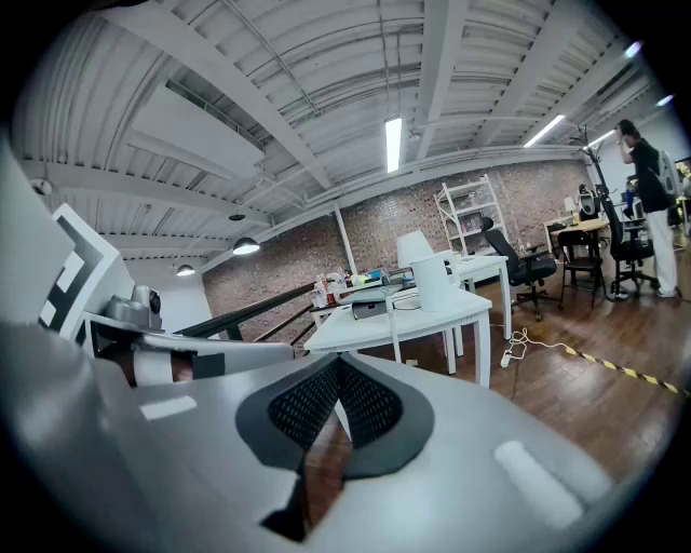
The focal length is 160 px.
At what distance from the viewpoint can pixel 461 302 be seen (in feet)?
1.92

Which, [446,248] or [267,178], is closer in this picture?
[267,178]

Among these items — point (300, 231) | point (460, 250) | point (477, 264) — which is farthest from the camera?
point (300, 231)

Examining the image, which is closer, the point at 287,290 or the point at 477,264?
the point at 477,264

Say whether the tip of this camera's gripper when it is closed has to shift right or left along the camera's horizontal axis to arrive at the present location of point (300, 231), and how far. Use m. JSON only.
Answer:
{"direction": "left", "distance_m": 1.003}

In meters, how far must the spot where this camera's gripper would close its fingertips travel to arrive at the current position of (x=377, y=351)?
1.93

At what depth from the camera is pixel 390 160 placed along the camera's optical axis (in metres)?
2.09

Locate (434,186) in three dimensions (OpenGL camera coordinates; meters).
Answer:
(2.010, 1.875, -3.015)

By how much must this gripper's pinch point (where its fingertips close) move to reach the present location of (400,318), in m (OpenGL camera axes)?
(0.263, -0.147, -0.573)

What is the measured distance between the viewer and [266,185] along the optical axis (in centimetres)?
260.1

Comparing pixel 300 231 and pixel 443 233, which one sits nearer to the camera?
pixel 443 233

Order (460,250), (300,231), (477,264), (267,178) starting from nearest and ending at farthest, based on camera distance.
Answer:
(477,264), (267,178), (460,250), (300,231)

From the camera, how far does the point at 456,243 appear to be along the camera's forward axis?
3.02m

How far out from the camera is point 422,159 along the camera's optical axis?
2.54 m

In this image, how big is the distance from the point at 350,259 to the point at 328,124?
2.47m

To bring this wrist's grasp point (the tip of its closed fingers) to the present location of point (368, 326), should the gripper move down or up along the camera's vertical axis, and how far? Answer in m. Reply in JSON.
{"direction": "down", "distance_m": 0.189}

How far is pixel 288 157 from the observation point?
7.186ft

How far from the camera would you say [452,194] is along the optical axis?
8.898ft

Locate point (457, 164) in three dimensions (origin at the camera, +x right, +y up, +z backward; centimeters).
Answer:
(256.9, 240.7, -278.6)

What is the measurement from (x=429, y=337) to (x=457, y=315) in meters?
1.41

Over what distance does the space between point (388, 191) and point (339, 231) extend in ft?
4.59

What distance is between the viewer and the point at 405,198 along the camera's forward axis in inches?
126.17

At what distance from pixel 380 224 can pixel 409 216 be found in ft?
2.13

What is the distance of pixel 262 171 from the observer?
2114 mm

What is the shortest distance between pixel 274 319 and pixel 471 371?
14.474ft

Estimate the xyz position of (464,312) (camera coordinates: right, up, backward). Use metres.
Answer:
(0.462, -0.151, -0.519)

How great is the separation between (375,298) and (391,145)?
2.05 metres
